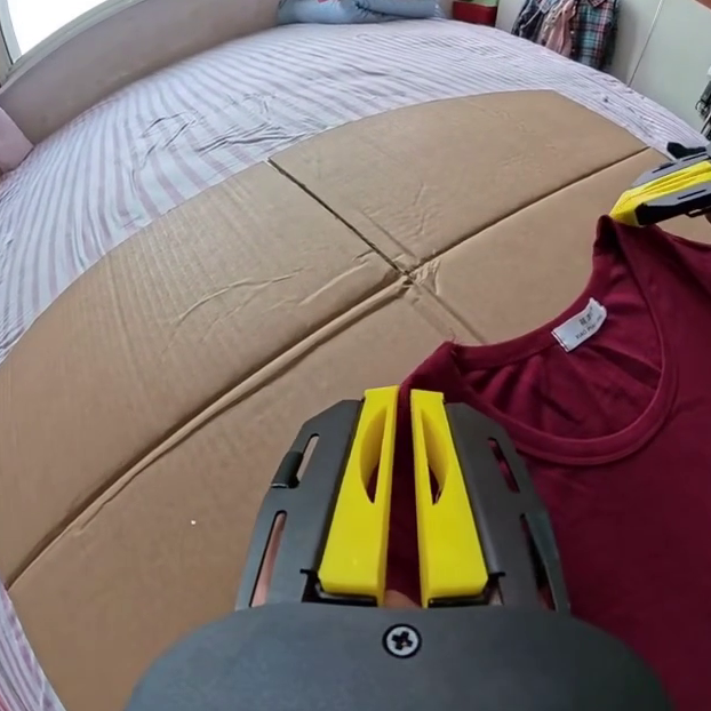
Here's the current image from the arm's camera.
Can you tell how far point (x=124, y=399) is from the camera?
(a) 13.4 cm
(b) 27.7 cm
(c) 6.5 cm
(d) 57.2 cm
b

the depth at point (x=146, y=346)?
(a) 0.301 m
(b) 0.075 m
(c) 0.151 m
a

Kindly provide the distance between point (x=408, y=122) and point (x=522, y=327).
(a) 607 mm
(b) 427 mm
b

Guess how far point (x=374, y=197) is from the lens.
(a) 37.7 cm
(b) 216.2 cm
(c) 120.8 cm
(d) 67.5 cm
a

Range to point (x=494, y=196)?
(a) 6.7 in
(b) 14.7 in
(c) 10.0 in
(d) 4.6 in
b

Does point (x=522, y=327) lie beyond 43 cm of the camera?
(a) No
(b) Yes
a

